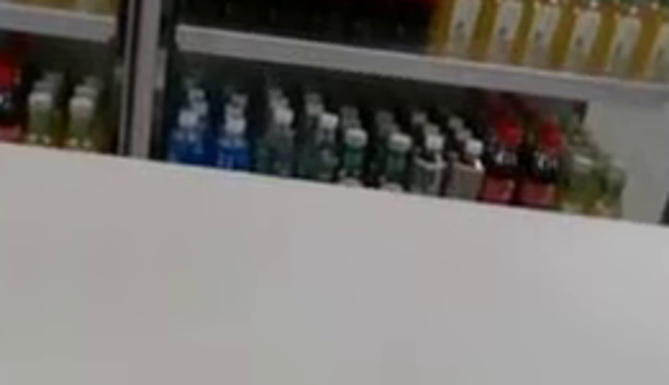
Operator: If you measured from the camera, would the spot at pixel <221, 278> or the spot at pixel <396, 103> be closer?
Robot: the spot at pixel <221, 278>
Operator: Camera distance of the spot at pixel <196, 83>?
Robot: about 1.65 m
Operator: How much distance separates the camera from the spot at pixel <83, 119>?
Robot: about 1.45 m
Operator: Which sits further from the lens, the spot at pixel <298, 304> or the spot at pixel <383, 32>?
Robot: the spot at pixel <383, 32>
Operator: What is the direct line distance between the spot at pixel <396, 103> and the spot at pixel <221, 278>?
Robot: about 1.29 m
